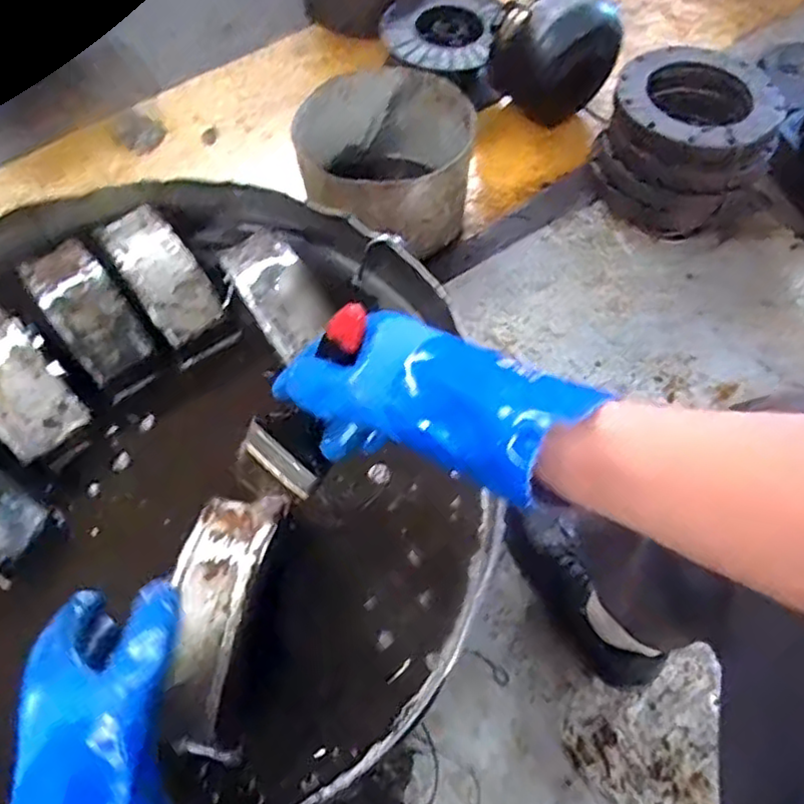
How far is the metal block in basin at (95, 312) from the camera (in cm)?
60.6
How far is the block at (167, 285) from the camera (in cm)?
62.2
